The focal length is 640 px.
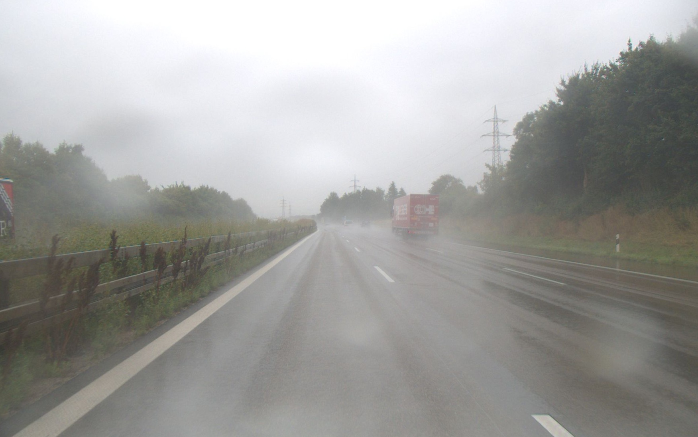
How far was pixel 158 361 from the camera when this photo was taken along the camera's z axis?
7.32m

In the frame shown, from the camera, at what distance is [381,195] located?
2230 inches

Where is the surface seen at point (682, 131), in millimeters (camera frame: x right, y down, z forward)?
(17959, -4463, 34733)

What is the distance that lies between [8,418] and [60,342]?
2.17 m

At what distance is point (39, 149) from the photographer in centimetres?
7389

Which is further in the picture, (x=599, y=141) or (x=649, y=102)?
(x=599, y=141)

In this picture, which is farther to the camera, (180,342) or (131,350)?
(180,342)

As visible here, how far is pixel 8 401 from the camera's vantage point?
4.95 metres

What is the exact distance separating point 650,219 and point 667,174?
609 centimetres

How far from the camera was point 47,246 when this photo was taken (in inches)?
332

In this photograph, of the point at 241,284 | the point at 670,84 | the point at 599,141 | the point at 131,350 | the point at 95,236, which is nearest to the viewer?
the point at 131,350

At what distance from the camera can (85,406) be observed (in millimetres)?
5419

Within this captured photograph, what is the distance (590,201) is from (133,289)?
45571 millimetres

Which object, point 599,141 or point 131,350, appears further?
point 599,141

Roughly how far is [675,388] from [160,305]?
7054mm

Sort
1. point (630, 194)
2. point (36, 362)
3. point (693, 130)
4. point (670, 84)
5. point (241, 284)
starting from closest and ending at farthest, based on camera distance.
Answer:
point (36, 362) < point (241, 284) < point (693, 130) < point (670, 84) < point (630, 194)

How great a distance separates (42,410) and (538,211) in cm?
5730

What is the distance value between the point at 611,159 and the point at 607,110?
414 cm

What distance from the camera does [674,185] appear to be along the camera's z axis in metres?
38.8

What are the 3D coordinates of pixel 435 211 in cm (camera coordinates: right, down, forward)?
(760, -60, 5652)

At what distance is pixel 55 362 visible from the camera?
671 centimetres

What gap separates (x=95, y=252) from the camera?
34.2ft

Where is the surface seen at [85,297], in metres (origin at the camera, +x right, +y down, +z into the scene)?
(-2.94, 0.83, 7.17)
